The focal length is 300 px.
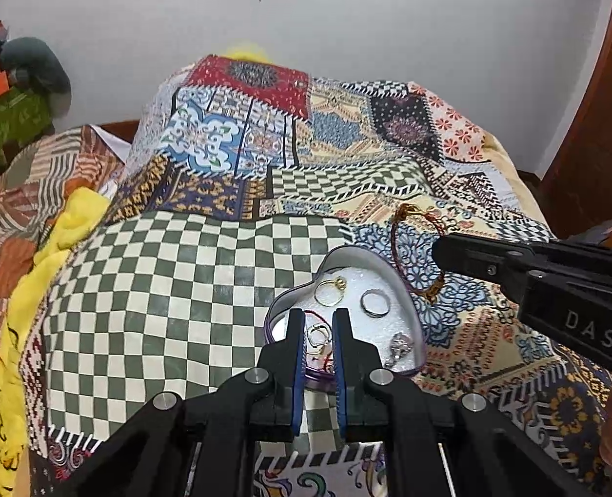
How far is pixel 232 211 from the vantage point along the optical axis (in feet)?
0.905

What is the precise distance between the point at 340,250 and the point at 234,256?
78 mm

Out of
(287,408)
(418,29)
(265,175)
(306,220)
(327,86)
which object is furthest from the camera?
(418,29)

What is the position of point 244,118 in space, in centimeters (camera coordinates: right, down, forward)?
(-10.0, -20.5, 43.7)

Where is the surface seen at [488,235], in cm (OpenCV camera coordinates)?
(18.2, -1.3, 26.1)

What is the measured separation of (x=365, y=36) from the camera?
1.062 metres

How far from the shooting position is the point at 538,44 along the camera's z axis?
3.247ft

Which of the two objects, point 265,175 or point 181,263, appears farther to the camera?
point 265,175

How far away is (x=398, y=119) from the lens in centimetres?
59.6

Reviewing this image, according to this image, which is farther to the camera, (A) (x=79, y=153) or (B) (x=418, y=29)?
(B) (x=418, y=29)

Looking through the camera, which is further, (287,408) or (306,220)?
(306,220)

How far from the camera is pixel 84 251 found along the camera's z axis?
0.203 metres

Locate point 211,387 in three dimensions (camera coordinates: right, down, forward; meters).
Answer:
(-0.058, 0.084, 0.160)

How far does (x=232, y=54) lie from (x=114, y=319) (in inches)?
50.12

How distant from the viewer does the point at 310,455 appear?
0.145 metres

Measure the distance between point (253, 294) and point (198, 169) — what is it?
0.218 metres

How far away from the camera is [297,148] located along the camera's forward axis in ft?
1.508

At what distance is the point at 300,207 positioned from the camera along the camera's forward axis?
28.6 centimetres

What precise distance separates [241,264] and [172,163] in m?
0.194

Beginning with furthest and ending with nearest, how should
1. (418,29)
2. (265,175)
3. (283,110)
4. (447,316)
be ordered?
(418,29) > (283,110) > (265,175) > (447,316)

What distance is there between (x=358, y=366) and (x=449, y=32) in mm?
1563

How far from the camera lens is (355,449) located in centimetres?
14.8

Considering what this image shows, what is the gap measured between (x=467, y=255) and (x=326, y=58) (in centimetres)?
131.4
